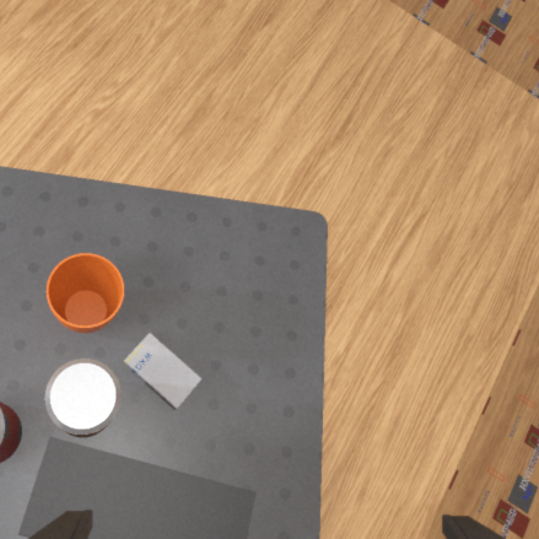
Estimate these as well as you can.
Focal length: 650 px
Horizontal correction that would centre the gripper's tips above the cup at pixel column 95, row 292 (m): 0.15 meters
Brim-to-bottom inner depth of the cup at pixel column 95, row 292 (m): 0.08 meters
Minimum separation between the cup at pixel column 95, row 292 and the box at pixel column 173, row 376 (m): 0.03 meters
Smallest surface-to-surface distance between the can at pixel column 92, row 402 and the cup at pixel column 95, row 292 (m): 0.03 meters
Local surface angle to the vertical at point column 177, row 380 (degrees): 90 deg
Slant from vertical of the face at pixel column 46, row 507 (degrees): 90 deg
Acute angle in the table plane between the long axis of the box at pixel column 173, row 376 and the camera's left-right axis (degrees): 39 deg
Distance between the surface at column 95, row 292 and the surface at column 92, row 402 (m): 0.17 meters
